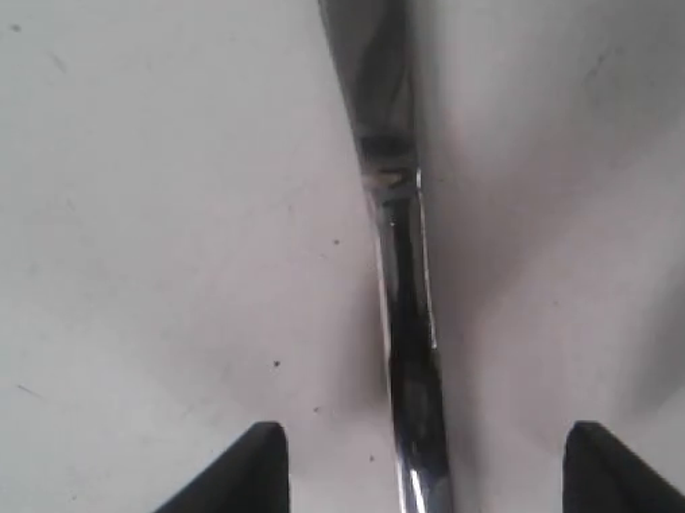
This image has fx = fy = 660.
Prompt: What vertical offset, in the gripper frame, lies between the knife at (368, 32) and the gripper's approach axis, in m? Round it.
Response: About 0.07 metres up.

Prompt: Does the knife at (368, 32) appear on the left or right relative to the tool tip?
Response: Hmm, left.

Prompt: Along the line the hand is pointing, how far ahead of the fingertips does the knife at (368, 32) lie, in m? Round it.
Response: Approximately 0.03 metres.

